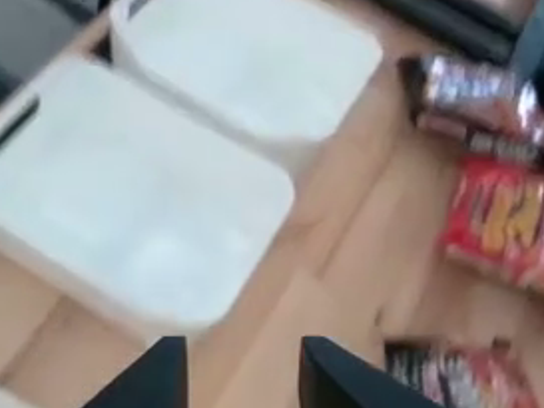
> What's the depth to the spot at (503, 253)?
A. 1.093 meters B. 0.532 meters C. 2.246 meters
B
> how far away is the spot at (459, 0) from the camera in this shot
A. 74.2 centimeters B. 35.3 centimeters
A
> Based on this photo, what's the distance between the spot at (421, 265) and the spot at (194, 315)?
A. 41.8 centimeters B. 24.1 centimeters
B
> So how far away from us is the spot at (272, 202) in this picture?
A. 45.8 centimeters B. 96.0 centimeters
A
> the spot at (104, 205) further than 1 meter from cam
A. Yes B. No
B
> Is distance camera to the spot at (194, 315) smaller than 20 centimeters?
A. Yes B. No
B
